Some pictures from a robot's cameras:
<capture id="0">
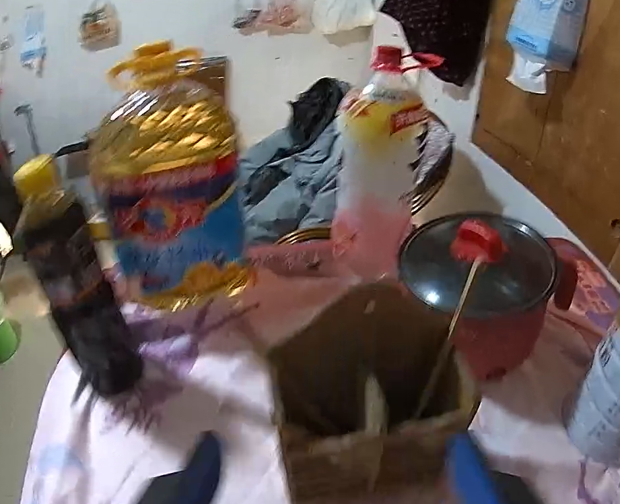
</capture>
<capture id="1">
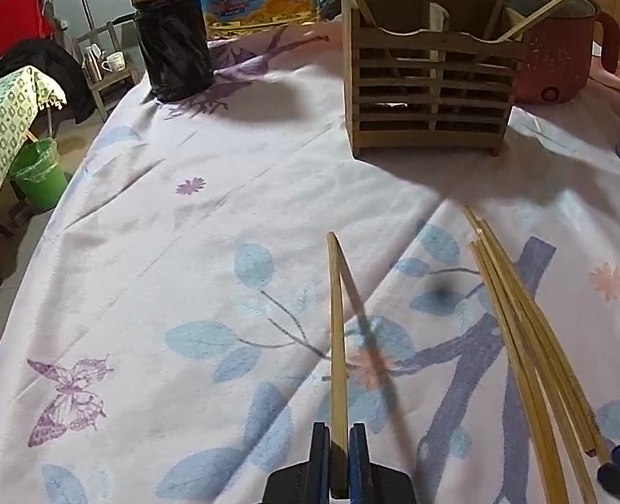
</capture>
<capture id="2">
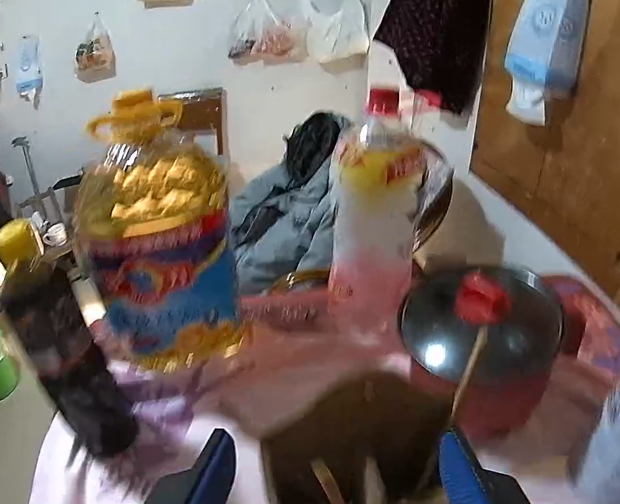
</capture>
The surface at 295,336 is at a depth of 20.0 in.
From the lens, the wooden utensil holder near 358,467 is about 10.2 in away.
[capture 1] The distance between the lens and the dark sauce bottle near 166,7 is 15.2 in.
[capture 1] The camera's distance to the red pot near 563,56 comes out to 14.1 in.
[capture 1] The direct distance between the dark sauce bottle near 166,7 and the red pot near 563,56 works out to 16.9 in.
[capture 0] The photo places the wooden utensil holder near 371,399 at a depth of 10.4 in.
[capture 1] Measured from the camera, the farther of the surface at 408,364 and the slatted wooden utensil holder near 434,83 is the slatted wooden utensil holder near 434,83.
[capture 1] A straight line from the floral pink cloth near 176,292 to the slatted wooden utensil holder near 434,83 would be 10.0 in long.
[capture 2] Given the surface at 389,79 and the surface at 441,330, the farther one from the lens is the surface at 389,79.
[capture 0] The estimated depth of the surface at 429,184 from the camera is 37.3 in.
